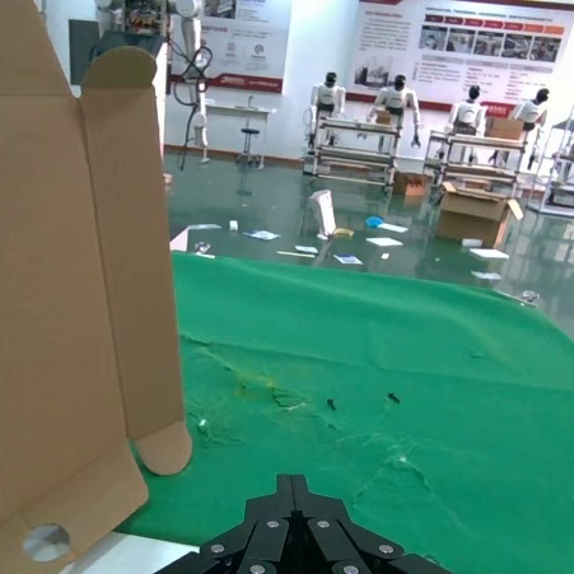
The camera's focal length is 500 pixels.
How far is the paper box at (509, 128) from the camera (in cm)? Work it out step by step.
Physical size ≈ 39.8 cm
Edge pixels: (487, 127), (522, 130)
Size in pixels = √((522 - 487)² + (130 - 127)²) = 35 px
Depth = focal length × physical size / size in pixels = 500 × 39.8 / 35 = 568.6 cm
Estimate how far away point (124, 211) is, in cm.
29.8
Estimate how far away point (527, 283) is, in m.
3.73
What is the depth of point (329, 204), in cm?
413.6
